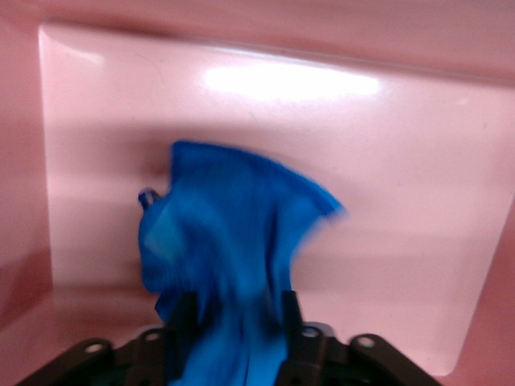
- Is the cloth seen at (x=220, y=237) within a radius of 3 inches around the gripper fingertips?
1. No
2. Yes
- 2
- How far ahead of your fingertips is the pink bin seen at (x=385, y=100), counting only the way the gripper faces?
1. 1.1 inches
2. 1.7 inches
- 1
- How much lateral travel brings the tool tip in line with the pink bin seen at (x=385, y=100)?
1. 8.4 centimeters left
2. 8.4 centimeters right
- 2
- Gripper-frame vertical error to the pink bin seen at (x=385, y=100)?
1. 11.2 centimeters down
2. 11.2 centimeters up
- 2
